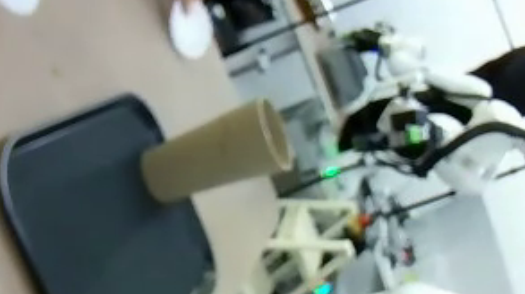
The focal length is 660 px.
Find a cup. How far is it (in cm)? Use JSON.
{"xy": [242, 144], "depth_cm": 69.8}
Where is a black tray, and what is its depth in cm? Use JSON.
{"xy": [119, 260], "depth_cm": 64.6}
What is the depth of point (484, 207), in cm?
266.1
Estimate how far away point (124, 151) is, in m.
0.730
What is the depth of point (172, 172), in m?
0.732
